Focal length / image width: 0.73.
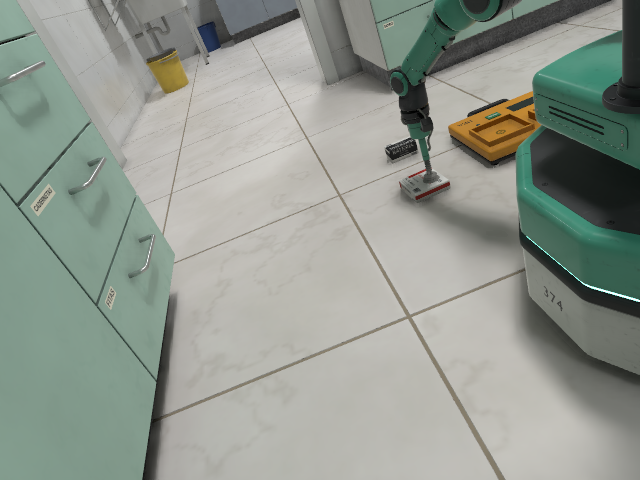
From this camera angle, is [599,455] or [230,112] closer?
[599,455]

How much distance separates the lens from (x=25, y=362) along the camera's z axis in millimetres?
538

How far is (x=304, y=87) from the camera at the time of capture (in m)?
2.598

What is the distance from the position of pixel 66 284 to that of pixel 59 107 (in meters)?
0.403

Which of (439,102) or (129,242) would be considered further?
(439,102)

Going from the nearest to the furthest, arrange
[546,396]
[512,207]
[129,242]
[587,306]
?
[587,306] < [546,396] < [129,242] < [512,207]

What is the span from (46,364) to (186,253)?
2.896 ft

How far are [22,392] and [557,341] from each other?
2.443ft

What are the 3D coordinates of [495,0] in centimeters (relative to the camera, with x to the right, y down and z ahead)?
(28.9, -39.5, 77.6)

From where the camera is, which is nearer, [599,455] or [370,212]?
[599,455]

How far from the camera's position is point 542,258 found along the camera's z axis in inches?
27.08

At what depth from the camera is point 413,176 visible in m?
1.296

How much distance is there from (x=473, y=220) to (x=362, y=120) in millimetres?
910

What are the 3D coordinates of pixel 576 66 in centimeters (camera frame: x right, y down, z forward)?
(34.3, -23.2, 63.0)

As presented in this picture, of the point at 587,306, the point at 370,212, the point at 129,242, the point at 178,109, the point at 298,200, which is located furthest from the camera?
the point at 178,109

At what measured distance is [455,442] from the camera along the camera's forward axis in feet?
2.214

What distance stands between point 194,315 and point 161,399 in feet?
0.808

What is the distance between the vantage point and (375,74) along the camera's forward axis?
7.384 ft

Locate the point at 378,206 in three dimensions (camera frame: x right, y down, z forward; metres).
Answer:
(0.160, -0.091, 1.286)

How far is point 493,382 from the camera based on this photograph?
28.84 inches

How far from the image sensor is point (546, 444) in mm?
631

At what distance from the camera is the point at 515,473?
0.614 metres

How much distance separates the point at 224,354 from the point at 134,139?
2.365 meters
